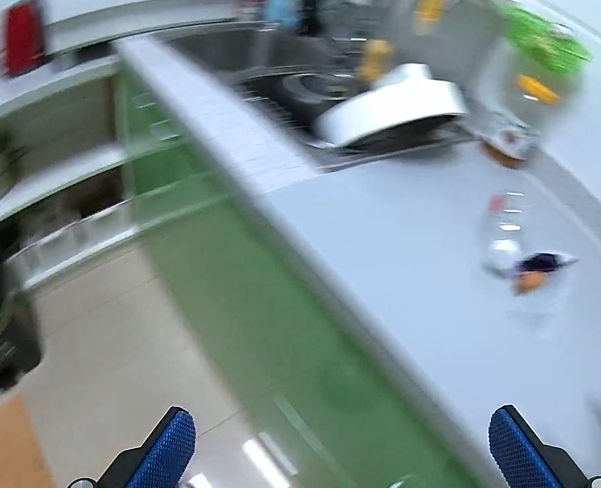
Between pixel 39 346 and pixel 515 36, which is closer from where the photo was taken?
pixel 515 36

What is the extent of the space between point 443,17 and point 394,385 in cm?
76.7

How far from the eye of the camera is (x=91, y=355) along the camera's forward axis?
102.0 centimetres

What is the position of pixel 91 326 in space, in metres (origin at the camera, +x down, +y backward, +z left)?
(0.251, -1.089, 0.745)

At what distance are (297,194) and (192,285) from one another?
21.75 inches

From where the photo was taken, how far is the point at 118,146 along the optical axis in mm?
1109

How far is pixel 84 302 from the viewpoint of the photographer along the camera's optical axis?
1150 millimetres

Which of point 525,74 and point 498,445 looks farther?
point 525,74

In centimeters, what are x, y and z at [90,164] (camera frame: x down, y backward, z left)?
(-29.5, -103.4, 69.9)

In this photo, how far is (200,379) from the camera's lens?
40.93 inches

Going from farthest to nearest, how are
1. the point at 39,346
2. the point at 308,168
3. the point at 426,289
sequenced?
the point at 39,346 > the point at 308,168 > the point at 426,289

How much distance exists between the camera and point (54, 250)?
1.080 m

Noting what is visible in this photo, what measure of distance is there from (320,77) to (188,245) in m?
0.426

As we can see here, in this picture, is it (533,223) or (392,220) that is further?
(533,223)

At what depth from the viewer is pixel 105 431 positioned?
2.823 ft

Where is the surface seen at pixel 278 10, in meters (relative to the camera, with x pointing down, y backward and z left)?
(-0.739, -0.952, 0.092)

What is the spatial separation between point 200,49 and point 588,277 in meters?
1.041

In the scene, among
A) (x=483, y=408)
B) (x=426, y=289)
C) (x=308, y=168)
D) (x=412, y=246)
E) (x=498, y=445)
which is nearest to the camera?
(x=498, y=445)

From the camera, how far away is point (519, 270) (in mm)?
377

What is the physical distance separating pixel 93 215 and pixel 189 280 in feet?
1.876

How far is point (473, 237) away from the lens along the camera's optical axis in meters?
0.407

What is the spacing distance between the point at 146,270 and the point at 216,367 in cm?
48.9

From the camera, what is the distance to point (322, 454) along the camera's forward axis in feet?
1.816
